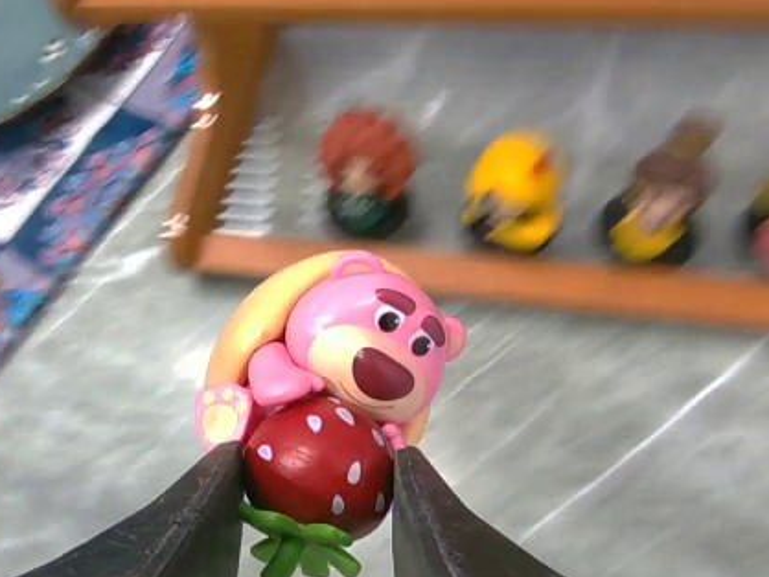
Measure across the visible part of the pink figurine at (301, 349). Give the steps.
Actual size: about 5.6 cm
Edge pixels: (214, 349), (462, 349)
Apparent size = 462 - 214 = 248 px
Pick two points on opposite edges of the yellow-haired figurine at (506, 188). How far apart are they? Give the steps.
Actual size: about 3.9 cm
Edge pixels: (468, 183), (559, 196)
Apparent size = sqrt((559 - 468)^2 + (196 - 183)^2) = 92 px
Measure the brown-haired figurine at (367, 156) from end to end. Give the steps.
Actual size: about 6.3 cm
Edge pixels: (367, 109), (367, 237)
Apparent size = 237 - 109 = 128 px
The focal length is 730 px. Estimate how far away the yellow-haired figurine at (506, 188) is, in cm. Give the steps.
Distance = focal length * actual size / apparent size = 730 * 3.9 / 92 = 30.9 cm
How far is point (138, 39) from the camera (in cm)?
47.2
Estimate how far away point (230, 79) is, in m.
0.398
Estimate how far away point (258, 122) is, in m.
0.424
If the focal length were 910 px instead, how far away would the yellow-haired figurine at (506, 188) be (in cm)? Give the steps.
Distance = focal length * actual size / apparent size = 910 * 3.9 / 92 = 38.6 cm
